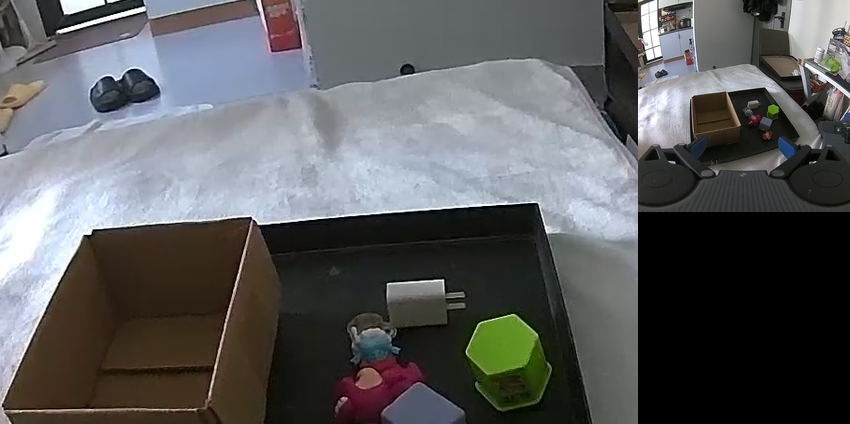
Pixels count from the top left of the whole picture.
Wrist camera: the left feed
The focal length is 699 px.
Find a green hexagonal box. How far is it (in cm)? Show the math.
Position in the image: (509, 362)
Edge pixels: (494, 317), (523, 408)
Span in pixels = √((523 − 494)² + (408 − 317)²) = 96 px
Physical span ≈ 6.6 cm
Depth = focal length × physical span ÷ span in pixels = 699 × 6.6 ÷ 96 = 48.1 cm
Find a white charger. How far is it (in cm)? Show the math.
Position in the image: (420, 305)
Edge pixels: (387, 306), (463, 299)
Span in pixels = √((463 − 387)² + (306 − 299)²) = 76 px
Physical span ≈ 6.0 cm
Depth = focal length × physical span ÷ span in pixels = 699 × 6.0 ÷ 76 = 55.2 cm
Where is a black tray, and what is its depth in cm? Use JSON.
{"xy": [562, 353], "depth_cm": 50.9}
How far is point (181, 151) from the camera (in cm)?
86.2
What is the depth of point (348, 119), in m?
0.858
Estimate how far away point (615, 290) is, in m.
0.555
